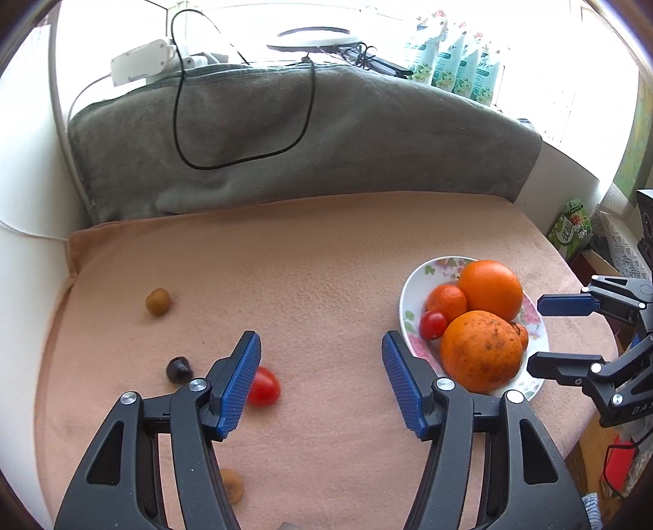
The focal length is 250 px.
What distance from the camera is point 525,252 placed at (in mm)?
326

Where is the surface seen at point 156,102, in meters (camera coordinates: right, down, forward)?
(-0.193, -0.196, 0.194)

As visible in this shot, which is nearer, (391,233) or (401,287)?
(401,287)

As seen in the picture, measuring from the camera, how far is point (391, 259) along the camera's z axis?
28.9cm

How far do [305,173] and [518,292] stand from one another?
0.904 feet

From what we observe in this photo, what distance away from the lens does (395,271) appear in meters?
0.277

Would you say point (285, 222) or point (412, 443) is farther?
point (285, 222)

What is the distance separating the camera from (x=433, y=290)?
0.730 feet

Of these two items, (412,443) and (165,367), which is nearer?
(412,443)

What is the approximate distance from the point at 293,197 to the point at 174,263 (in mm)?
174

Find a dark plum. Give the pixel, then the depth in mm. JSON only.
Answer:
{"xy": [178, 369], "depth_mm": 169}

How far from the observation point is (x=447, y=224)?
0.345 metres

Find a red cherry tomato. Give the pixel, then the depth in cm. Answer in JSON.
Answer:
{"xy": [264, 386], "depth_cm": 16.4}

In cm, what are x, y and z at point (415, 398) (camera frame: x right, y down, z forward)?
(3.0, 4.2, 7.0)

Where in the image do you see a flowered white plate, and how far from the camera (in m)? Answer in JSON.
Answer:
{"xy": [410, 298], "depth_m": 0.221}

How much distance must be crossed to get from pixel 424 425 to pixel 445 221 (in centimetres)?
35.1

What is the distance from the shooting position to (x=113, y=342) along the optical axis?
7.18 inches

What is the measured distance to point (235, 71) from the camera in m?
0.194

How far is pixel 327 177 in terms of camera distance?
1.006 feet

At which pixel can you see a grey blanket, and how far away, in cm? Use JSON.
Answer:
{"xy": [286, 135], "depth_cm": 26.2}

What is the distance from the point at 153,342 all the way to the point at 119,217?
0.213m
